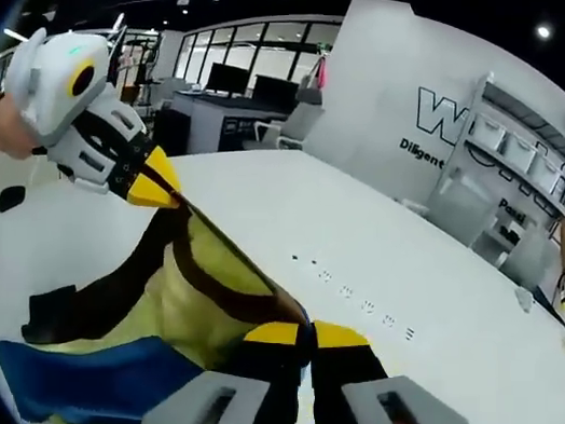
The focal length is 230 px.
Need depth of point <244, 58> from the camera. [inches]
151.1 in

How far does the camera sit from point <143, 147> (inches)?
6.3 in

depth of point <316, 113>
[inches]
75.9 in

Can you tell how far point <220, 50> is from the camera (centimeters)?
417.2 cm

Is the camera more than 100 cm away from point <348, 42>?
yes

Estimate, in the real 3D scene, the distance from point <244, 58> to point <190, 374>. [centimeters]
497.2 cm

